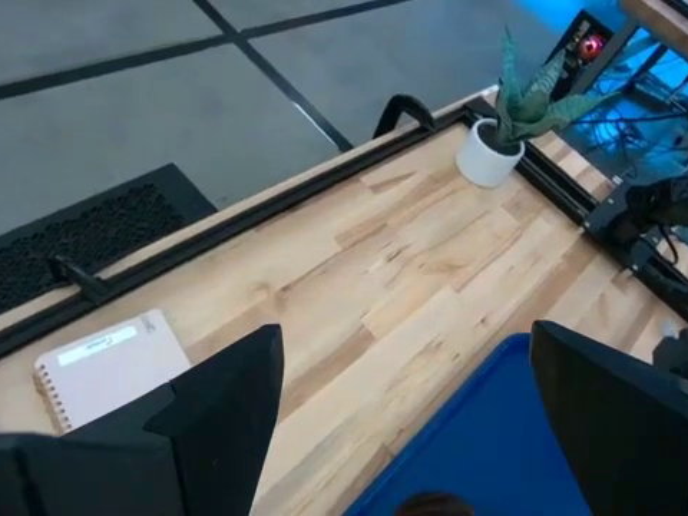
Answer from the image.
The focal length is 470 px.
<question>camera to the point at (366, 23) distance pls</question>
<answer>about 8.9 ft</answer>
<question>Where along the depth axis is the point at (30, 366), counting from the camera?</question>
<answer>about 1.6 ft</answer>
<question>How far away from the viewer does the point at (29, 40) sit?</question>
<answer>about 6.3 ft</answer>
<question>Is the point at (499, 125) out past 1 ft from the camera? (yes/no)</question>
<answer>yes</answer>
<question>From this vantage point, how far off is the point at (85, 122)?</question>
<answer>about 5.8 ft</answer>
